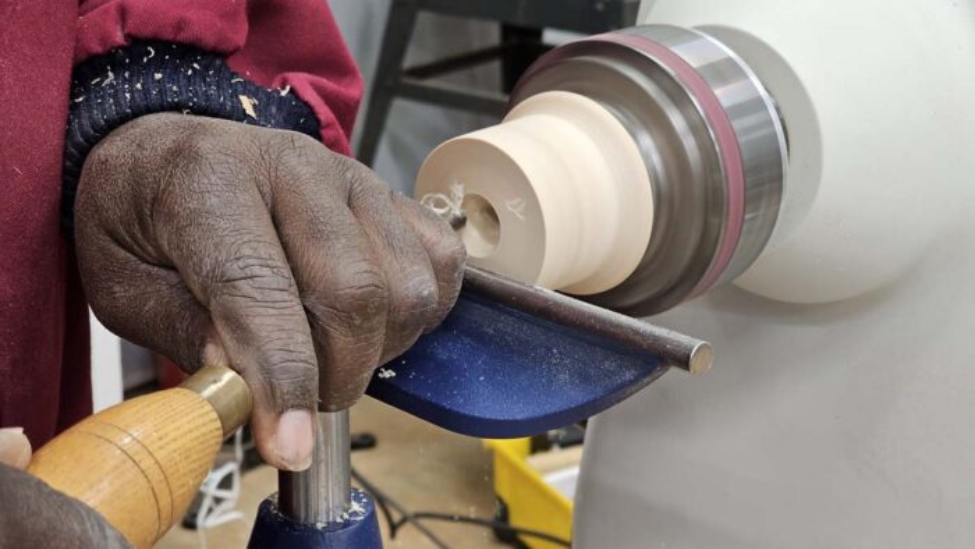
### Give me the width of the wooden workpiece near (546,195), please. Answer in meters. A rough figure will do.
0.07 m.

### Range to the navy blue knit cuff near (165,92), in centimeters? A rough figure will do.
63 cm.

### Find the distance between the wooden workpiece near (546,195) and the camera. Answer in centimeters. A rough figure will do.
58 cm.

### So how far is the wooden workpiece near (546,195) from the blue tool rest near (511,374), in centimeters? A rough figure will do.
6 cm.

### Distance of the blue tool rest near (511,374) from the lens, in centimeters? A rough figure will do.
59 cm.

